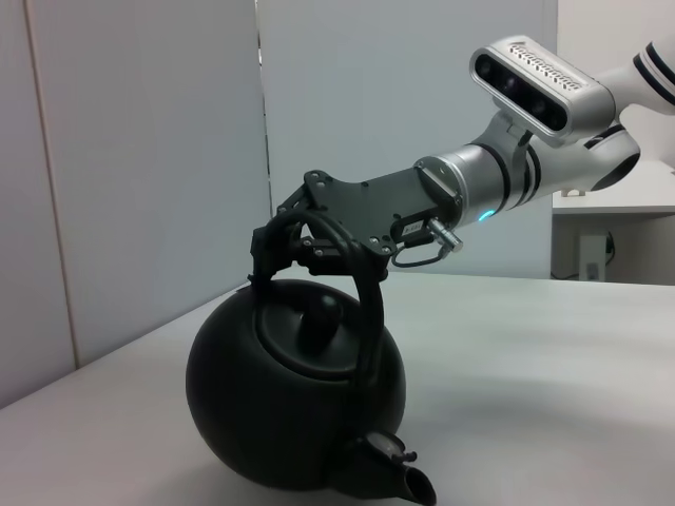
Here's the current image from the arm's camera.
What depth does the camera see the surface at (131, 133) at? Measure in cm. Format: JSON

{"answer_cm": 68.6}

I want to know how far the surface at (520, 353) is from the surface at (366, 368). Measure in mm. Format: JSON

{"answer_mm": 314}

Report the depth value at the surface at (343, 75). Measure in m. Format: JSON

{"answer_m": 0.890}

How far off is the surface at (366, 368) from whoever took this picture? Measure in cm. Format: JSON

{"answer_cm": 32.9}

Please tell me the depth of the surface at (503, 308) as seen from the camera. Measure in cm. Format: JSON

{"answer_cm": 73.2}

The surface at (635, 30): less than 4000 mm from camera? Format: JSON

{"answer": true}

